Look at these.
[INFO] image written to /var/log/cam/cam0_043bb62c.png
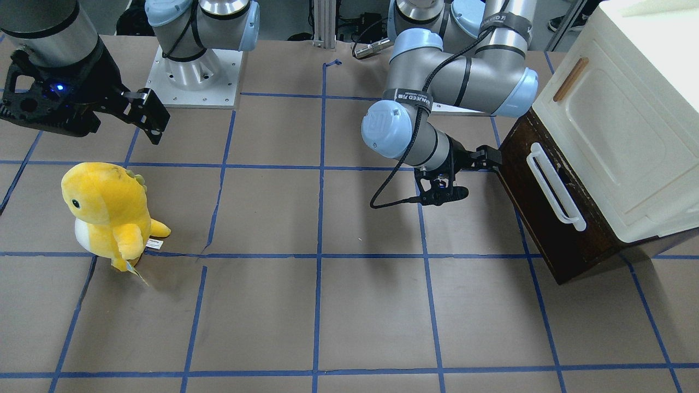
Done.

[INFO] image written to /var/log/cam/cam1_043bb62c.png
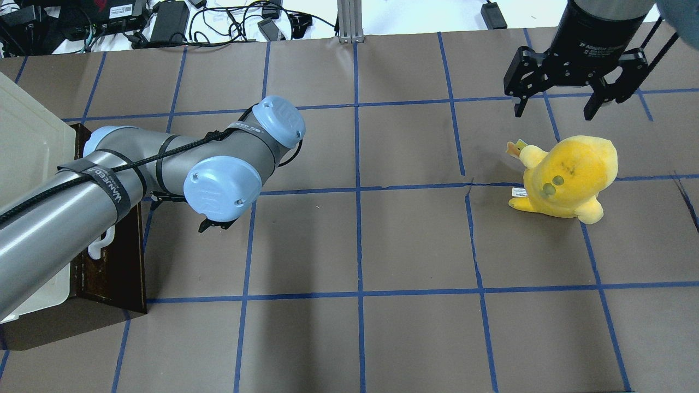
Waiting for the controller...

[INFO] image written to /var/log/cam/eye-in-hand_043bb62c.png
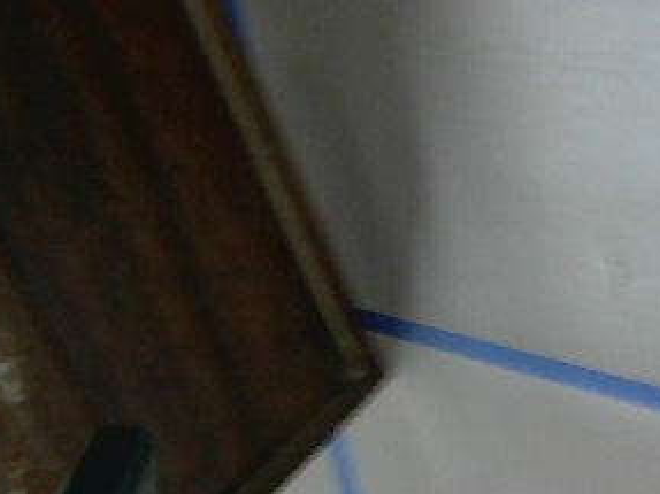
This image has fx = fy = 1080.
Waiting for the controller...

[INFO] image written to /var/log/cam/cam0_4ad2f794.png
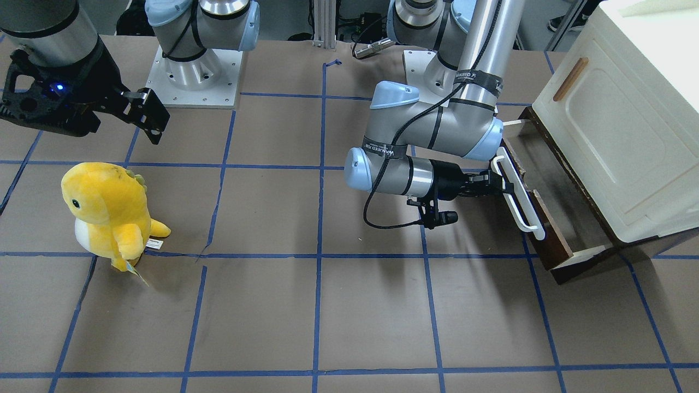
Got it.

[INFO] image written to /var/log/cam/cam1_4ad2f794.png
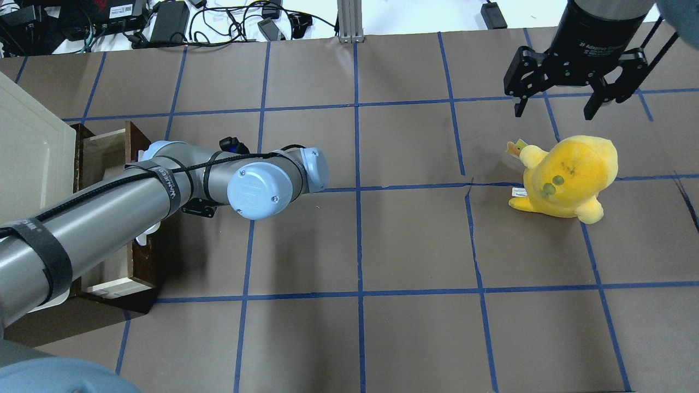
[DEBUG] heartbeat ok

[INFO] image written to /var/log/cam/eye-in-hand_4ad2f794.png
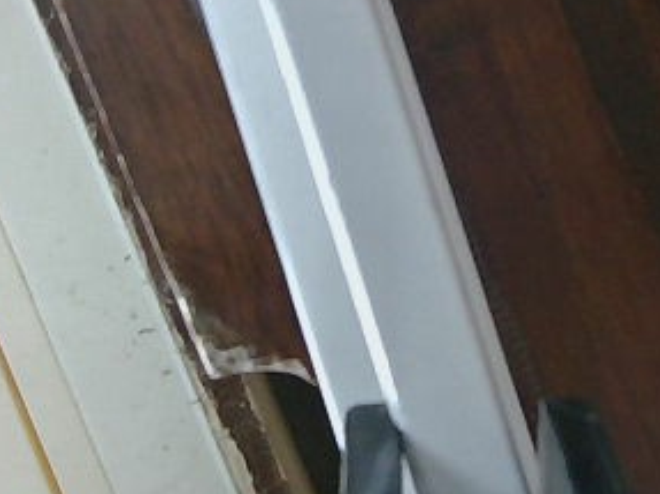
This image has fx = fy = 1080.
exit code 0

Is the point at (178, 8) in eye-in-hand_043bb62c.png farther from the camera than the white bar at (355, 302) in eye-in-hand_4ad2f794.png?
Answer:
Yes.
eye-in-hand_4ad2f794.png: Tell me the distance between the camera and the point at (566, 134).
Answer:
Approx. 185 millimeters.
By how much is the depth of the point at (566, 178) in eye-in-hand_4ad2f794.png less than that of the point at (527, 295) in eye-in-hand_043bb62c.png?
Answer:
170 millimeters.
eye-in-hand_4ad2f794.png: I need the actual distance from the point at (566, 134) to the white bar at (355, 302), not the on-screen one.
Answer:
Approx. 59 millimeters.
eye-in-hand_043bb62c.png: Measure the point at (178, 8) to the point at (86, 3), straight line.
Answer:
Approx. 35 millimeters.
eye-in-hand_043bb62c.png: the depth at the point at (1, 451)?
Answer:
Approx. 306 millimeters.
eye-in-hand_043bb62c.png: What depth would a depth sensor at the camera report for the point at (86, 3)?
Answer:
Approx. 331 millimeters.
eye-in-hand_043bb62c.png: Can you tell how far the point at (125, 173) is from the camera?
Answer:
Approx. 339 millimeters.
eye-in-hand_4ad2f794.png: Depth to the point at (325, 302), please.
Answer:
Approx. 161 millimeters.
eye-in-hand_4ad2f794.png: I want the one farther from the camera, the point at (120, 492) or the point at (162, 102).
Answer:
The point at (120, 492).
